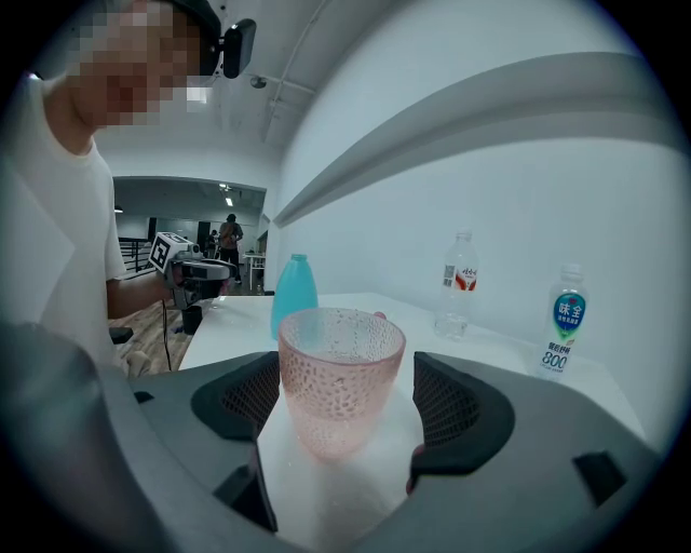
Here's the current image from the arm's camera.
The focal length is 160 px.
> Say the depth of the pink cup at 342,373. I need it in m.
0.074 m
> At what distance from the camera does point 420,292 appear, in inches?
23.1 in
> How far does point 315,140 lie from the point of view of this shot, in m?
1.237 m
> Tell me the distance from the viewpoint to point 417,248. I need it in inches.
23.9 in
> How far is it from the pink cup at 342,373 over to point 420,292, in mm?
595 mm
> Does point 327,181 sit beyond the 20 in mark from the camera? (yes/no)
Yes
